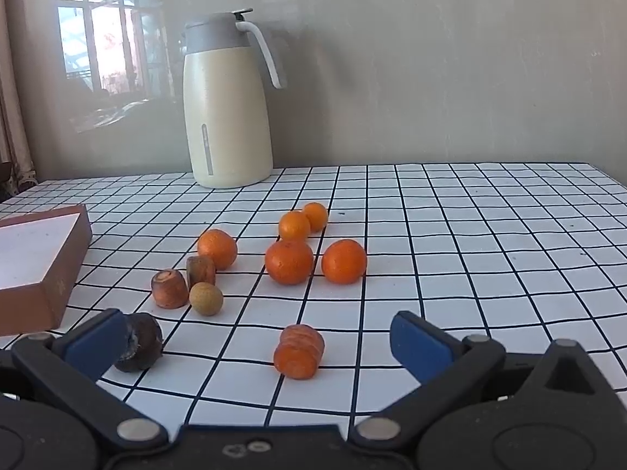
Please work out how wide the small tan round fruit at column 206, row 298 is. Give it in inches. No need to be exact.

Approx. 1 inch

For the cream jug at column 228, row 109 and the bright orange carrot stub at column 299, row 352, which is farther from the camera?

The cream jug

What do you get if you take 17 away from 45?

Twenty-eight

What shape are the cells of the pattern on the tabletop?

Four-sided, like squares

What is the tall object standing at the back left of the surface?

It is a cream-coloured jug with a grey top and a handle.

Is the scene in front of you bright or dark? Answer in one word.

Bright

